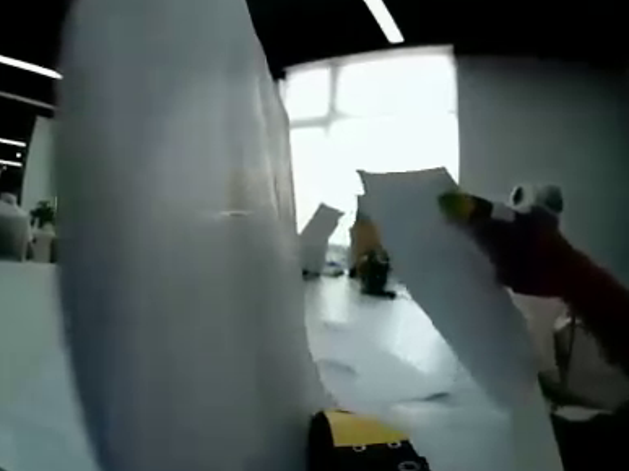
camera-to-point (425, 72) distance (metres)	2.73
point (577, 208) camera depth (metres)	1.97
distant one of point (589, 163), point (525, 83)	point (525, 83)
